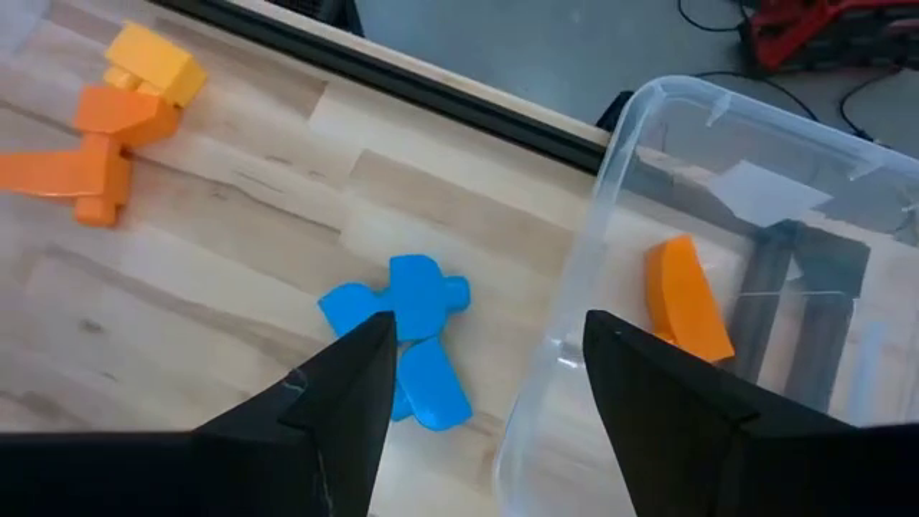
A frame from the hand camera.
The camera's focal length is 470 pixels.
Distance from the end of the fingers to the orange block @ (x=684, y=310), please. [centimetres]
28.9 centimeters.
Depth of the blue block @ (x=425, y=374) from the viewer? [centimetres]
33.9 centimeters.
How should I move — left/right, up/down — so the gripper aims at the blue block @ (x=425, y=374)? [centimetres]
3.4 centimeters left / 14.4 centimeters down.
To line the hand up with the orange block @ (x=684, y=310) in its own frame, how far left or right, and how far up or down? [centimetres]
15.9 centimeters right / 10.6 centimeters down.
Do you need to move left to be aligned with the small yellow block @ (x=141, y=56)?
Yes.
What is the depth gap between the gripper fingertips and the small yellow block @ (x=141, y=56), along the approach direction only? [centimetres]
31.8 centimeters.
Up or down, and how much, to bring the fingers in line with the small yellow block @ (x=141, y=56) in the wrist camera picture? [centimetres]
7.5 centimeters up.
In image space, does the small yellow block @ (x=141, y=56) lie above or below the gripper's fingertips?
Above.
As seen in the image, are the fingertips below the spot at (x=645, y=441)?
No.
